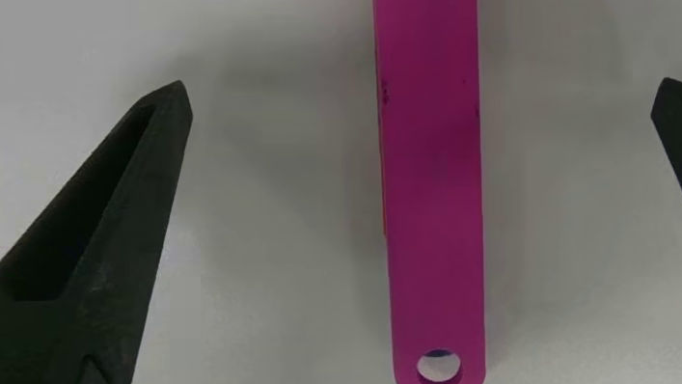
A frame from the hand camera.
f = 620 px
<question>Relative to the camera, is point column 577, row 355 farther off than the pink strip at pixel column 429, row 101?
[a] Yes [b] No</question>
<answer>a</answer>
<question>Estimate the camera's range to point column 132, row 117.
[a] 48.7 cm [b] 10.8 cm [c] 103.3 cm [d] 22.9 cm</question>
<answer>b</answer>
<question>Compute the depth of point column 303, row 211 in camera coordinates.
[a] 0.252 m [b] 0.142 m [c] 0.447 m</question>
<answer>b</answer>
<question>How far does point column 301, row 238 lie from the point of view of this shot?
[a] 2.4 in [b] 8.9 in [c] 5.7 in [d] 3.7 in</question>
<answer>c</answer>
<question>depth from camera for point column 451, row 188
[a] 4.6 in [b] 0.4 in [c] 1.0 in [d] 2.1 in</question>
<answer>a</answer>
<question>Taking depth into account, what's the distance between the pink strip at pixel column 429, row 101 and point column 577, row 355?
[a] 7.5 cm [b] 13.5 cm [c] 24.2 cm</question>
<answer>a</answer>
